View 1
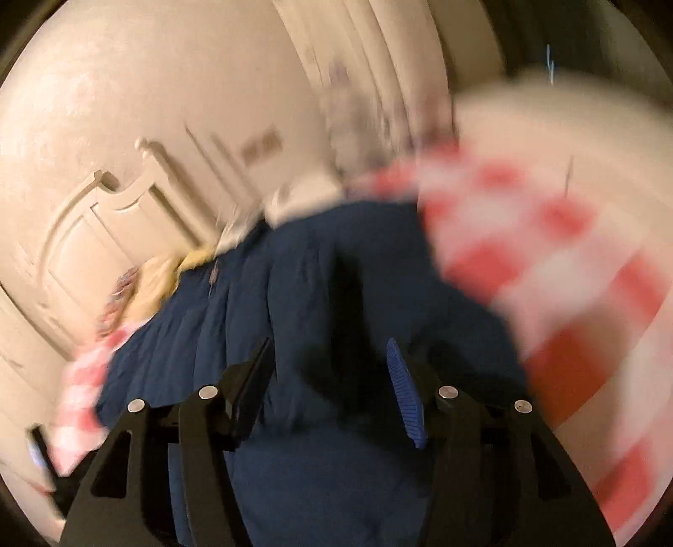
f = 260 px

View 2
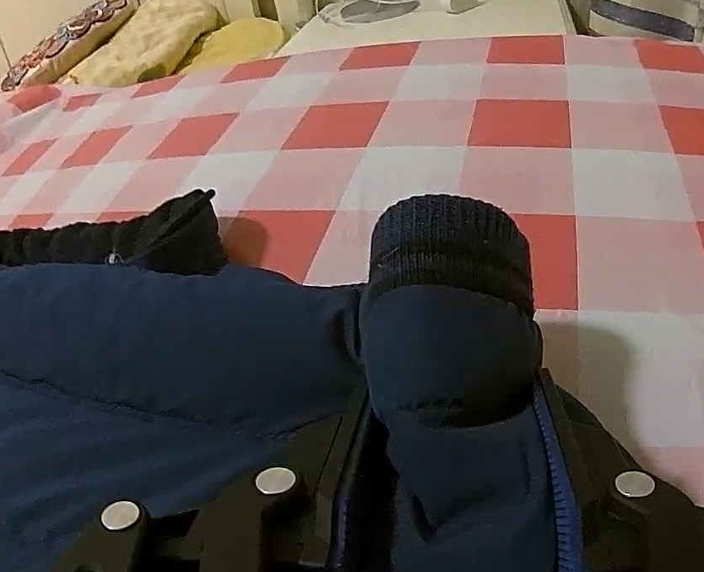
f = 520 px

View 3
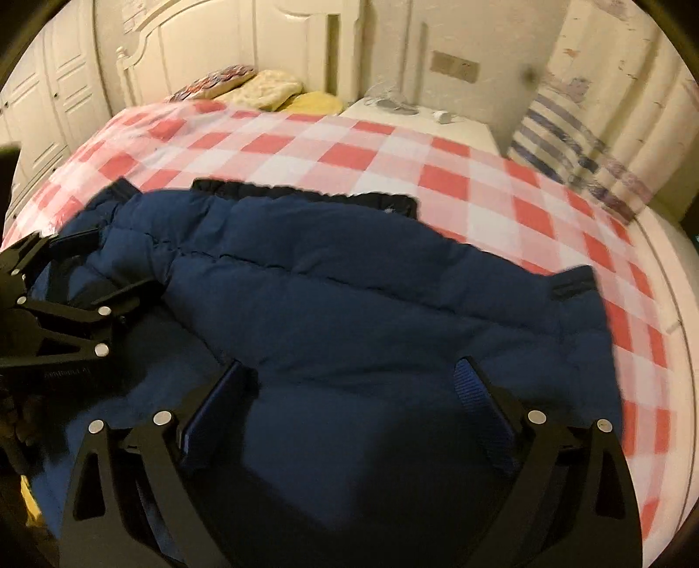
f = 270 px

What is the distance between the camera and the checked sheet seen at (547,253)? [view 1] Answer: 169 millimeters
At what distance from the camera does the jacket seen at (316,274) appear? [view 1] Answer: 203 millimeters
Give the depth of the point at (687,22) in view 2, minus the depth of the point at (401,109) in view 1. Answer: 204 millimeters
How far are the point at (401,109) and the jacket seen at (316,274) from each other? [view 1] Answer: 302 millimeters
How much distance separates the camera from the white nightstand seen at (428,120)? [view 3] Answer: 719 millimeters
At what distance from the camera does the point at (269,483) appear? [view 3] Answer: 74 millimeters
